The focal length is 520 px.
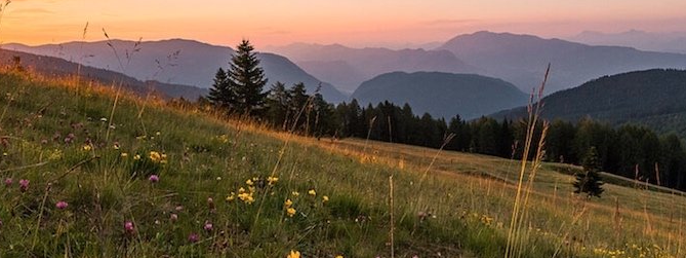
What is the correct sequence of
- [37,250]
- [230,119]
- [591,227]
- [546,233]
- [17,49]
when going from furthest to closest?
[230,119] > [17,49] > [591,227] > [546,233] > [37,250]

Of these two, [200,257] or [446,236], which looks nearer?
[200,257]

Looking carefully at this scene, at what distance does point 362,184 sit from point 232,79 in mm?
53087

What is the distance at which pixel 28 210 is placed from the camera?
11.5 ft

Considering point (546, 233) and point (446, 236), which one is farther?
point (546, 233)

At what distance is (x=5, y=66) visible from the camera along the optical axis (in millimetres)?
11077

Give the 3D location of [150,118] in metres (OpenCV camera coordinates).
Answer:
(-3.31, -0.18, 9.09)

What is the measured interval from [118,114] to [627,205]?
3323 centimetres

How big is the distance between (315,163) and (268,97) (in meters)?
55.1

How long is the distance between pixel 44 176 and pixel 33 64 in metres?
10.0

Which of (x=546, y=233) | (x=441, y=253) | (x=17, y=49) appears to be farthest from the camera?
(x=17, y=49)

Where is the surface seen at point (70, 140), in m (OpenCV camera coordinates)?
(-2.93, 0.12, 5.73)

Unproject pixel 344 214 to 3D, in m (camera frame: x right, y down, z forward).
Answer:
(0.01, 0.80, 4.91)

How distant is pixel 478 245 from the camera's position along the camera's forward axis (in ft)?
15.7

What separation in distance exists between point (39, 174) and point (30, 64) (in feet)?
33.0

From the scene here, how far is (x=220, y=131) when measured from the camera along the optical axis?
11039 mm

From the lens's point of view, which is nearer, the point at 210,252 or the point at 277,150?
the point at 210,252

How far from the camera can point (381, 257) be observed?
4.06m

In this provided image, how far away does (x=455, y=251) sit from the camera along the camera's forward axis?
15.3 ft

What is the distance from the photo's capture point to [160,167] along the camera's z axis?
4926mm

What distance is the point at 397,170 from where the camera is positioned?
1281 centimetres

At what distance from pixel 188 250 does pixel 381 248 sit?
5.41 feet

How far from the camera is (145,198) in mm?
3966
